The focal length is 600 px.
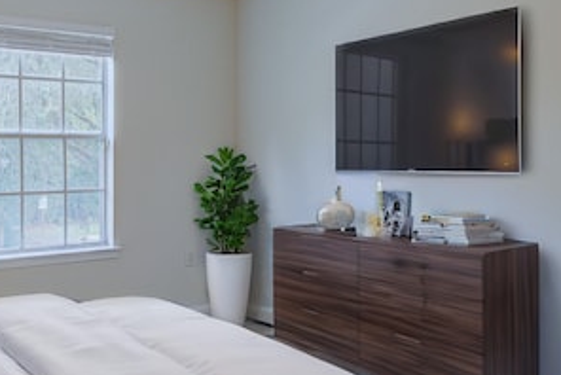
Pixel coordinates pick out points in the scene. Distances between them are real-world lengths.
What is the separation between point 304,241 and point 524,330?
1223mm

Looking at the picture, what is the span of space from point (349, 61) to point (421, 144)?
767 millimetres

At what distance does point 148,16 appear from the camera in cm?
433

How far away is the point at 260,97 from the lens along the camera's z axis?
469 centimetres

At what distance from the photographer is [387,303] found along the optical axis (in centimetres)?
329

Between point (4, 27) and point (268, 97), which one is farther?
point (268, 97)

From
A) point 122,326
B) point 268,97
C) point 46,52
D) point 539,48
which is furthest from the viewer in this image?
point 268,97

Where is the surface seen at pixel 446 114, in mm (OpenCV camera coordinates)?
(874, -404, 3424)

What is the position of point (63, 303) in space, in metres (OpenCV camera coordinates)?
(-0.90, 0.48, 2.44)

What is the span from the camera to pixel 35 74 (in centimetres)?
386

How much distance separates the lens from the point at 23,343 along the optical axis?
1910 mm

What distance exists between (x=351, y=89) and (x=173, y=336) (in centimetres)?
229

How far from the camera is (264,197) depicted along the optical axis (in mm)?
4678

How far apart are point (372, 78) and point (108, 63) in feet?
6.03

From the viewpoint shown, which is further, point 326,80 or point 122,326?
point 326,80

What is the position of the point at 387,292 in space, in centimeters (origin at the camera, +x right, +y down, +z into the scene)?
(53, 53, 329)

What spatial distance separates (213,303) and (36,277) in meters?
1.32

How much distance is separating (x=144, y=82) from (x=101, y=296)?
1.57m

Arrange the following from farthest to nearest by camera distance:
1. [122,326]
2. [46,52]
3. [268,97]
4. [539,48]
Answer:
[268,97], [46,52], [539,48], [122,326]

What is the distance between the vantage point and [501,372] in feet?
9.86

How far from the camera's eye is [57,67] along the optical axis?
156 inches

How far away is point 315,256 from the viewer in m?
3.68

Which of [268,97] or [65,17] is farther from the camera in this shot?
[268,97]
